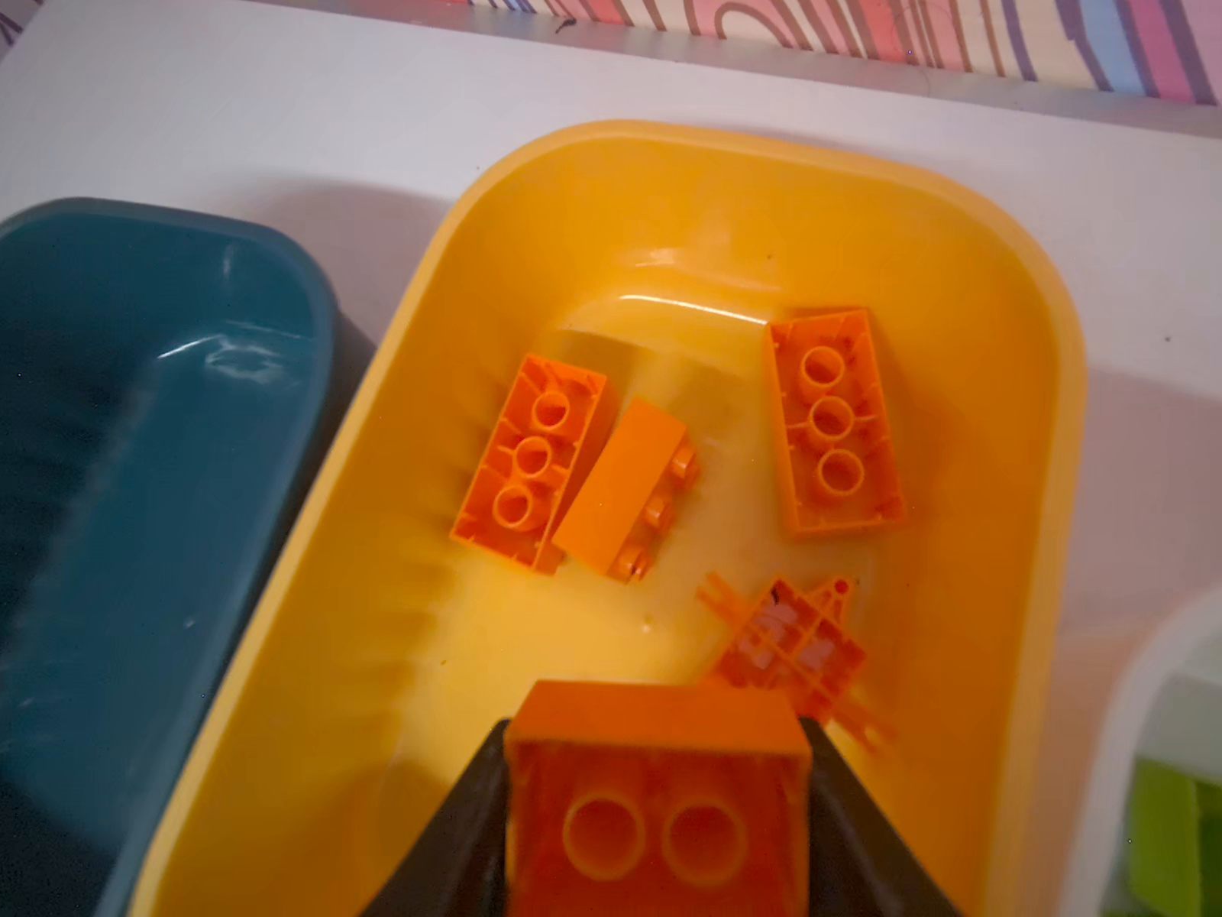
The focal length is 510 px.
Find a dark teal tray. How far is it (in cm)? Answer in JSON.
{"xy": [140, 351], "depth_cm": 21.9}
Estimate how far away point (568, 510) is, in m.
0.16
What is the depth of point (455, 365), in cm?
15.9
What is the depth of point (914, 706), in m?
0.13
